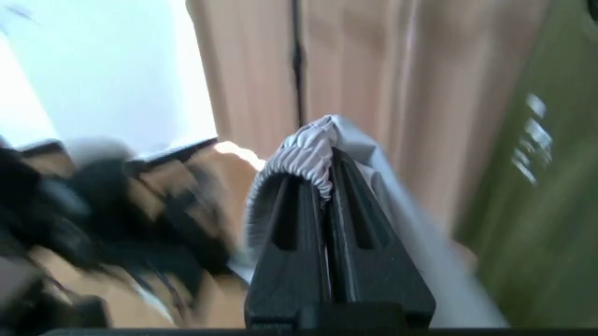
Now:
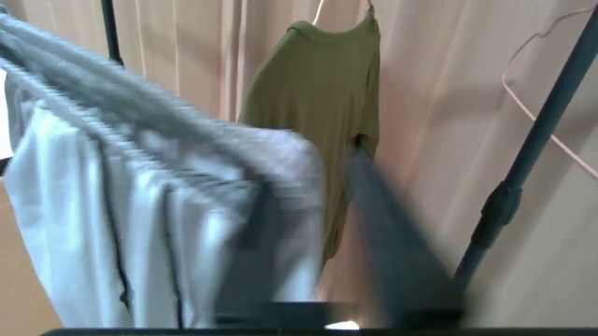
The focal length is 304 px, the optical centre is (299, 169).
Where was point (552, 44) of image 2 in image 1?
out of view
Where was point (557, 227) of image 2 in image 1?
out of view
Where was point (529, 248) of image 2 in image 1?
out of view
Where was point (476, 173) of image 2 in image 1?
out of view
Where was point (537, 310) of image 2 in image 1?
out of view
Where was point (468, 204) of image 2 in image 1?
out of view
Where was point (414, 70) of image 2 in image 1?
out of view
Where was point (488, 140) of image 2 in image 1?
out of view
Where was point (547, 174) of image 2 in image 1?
out of view
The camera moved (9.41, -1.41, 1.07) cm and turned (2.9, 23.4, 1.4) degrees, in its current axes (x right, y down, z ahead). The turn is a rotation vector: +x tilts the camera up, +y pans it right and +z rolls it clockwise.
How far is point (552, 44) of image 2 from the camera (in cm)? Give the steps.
Same point in image 1: out of view, so can't triangulate
Depth: about 47.1 cm
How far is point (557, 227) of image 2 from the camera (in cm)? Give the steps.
Same point in image 1: out of view, so can't triangulate
Depth: about 59.6 cm
